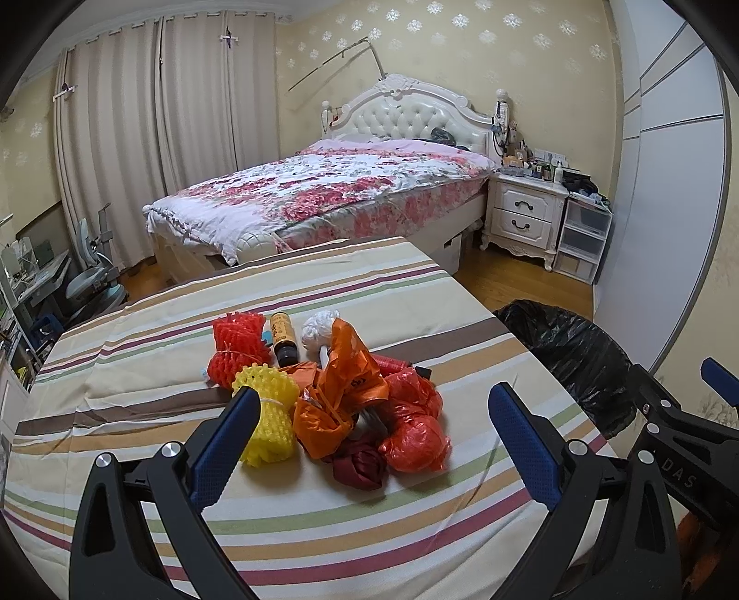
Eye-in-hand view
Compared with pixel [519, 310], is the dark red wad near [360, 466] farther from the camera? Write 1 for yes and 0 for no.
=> 0
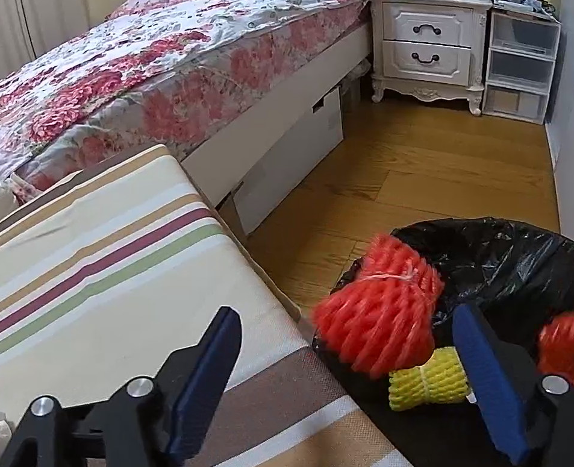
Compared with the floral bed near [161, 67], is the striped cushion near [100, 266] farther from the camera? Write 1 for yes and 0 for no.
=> 0
